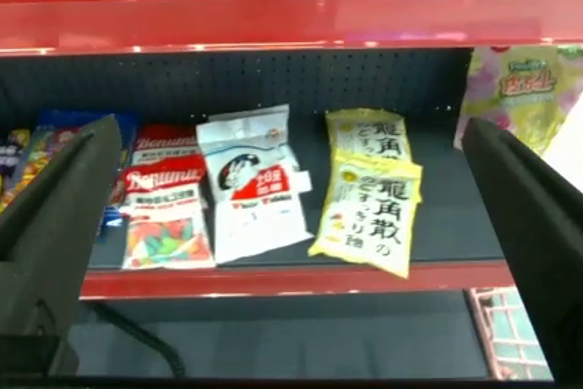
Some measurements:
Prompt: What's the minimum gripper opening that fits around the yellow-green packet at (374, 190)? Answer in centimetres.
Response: Around 12.5 cm

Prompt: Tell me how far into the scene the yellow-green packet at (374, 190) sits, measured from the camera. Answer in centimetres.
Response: Around 67.1 cm

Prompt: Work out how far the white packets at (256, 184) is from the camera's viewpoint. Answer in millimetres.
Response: Around 661 mm

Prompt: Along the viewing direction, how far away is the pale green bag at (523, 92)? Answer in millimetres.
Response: Around 669 mm

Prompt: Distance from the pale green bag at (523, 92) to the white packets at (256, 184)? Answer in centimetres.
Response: Around 42.1 cm

